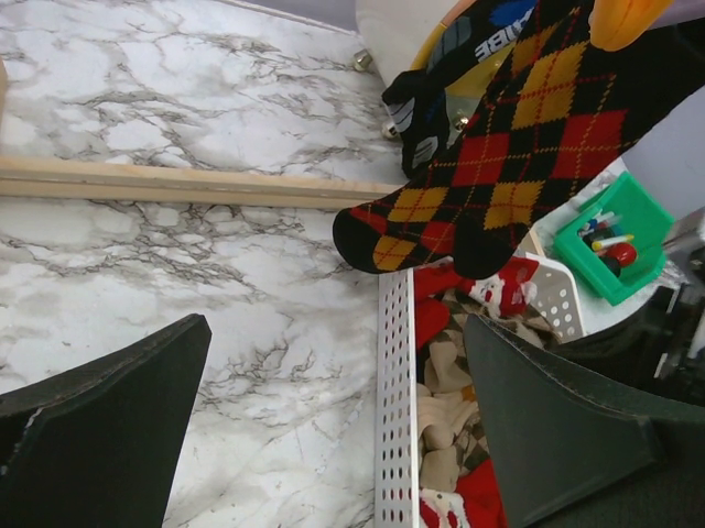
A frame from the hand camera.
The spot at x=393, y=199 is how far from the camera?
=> 33.9 cm
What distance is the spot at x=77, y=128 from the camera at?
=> 41.4 cm
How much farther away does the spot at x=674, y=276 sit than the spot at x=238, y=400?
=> 35.6 cm
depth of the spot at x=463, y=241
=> 31.5 cm
